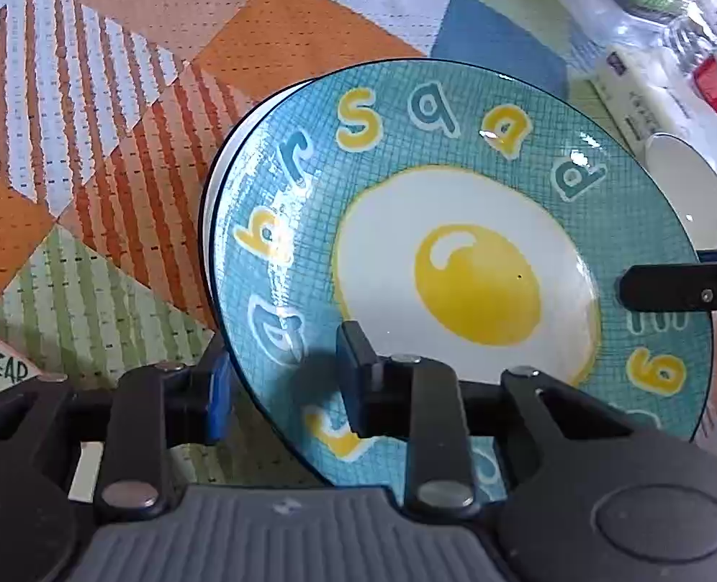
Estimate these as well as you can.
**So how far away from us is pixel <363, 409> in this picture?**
10.7 centimeters

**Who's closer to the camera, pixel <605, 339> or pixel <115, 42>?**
Pixel <605, 339>

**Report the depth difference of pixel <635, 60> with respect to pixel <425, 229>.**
17.6 centimeters

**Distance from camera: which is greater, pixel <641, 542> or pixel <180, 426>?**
Pixel <180, 426>

